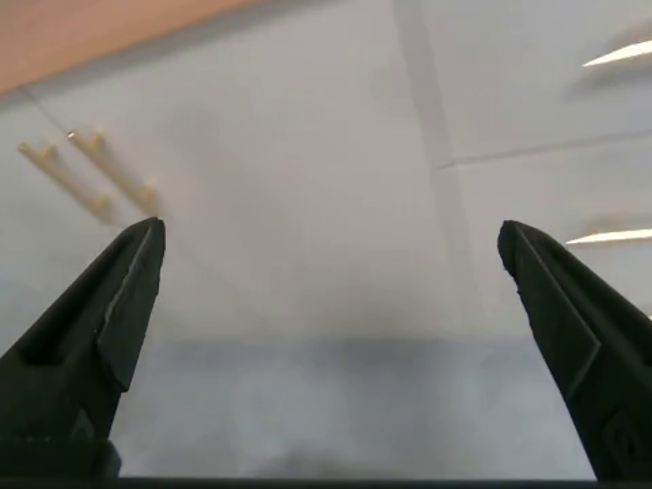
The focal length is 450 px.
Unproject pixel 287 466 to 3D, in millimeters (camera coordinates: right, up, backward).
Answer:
(-81, -458, -903)

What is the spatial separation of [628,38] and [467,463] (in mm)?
715

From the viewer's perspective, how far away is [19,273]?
79.4 cm

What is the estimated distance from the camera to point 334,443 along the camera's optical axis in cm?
89.4

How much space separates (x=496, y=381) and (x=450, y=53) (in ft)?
2.218

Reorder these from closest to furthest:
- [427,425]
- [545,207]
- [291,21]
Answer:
1. [291,21]
2. [545,207]
3. [427,425]

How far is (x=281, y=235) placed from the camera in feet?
1.953

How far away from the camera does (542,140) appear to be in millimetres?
420

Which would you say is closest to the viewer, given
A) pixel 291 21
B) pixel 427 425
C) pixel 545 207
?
pixel 291 21

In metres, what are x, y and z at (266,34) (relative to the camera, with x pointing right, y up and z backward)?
(-0.049, 0.173, -0.360)

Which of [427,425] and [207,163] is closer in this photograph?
[207,163]

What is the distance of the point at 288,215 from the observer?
0.558 m

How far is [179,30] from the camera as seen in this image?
363mm

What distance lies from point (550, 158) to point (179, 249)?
49.5 cm

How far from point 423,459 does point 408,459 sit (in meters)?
0.028

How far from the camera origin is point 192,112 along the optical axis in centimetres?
43.6

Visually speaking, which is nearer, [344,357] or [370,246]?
[370,246]

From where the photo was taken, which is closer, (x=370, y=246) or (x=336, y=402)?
(x=370, y=246)

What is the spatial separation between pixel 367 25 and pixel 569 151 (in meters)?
0.228

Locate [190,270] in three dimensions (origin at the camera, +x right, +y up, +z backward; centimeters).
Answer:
(-21.9, -4.3, -70.2)

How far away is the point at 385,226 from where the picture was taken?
55.3cm

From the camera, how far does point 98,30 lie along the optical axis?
0.440m

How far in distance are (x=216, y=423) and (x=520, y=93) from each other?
0.923 m
